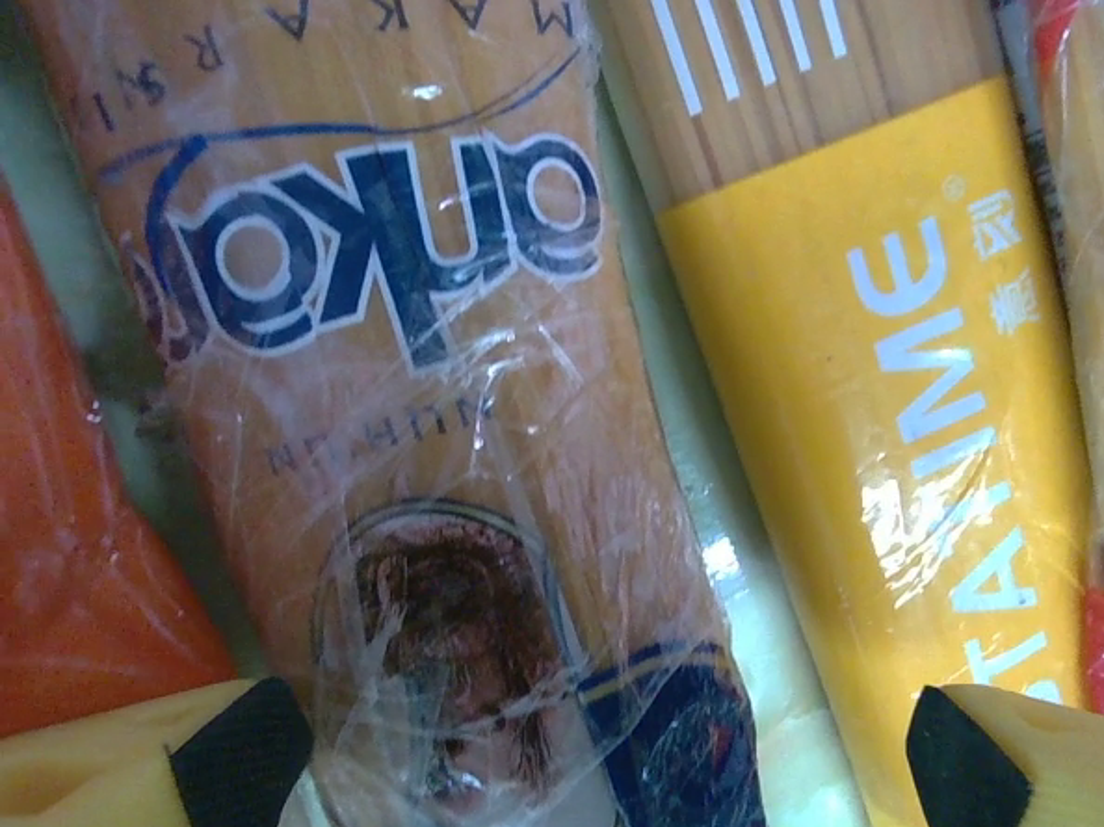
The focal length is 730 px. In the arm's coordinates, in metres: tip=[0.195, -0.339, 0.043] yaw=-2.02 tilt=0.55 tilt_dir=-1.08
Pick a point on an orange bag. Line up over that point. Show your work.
Orange bag: at (75, 595)
Going straight down, the gripper lands at: (603, 673)
Offset right in the image ≈ -0.064 m
Offset up in the image ≈ 0.011 m
Image right, in the arm's axes = (cos(yaw), sin(yaw)) = (cos(-2.02), sin(-2.02)) = (-0.434, -0.901)
Image up, in the arm's axes = (-sin(yaw), cos(yaw)) = (0.901, -0.434)
Move = offset right * image right + offset up * image up = -0.064 * (-0.434, -0.901) + 0.011 * (0.901, -0.434) = (0.038, 0.053) m
Goal = tip + move = (0.195, -0.339) + (0.038, 0.053) = (0.233, -0.286) m
Distance to move = sqrt(0.038^2 + 0.053^2) = 0.065 m
Lined up before moving (within 0.02 m)? 0.065 >= 0.02, so no
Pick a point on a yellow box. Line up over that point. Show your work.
Yellow box: at (893, 316)
Going straight down, the gripper lands at: (603, 673)
Offset right in the image ≈ 0.046 m
Offset up in the image ≈ 0.049 m
Image right, in the arm's axes = (cos(yaw), sin(yaw)) = (cos(-2.02), sin(-2.02)) = (-0.434, -0.901)
Image up, in the arm's axes = (-sin(yaw), cos(yaw)) = (0.901, -0.434)
Move = offset right * image right + offset up * image up = 0.046 * (-0.434, -0.901) + 0.049 * (0.901, -0.434) = (0.024, -0.063) m
Goal = tip + move = (0.195, -0.339) + (0.024, -0.063) = (0.219, -0.402) m
Distance to move = sqrt(0.024^2 + (-0.063)^2) = 0.067 m
Lined up before moving (within 0.02 m)? 0.067 >= 0.02, so no
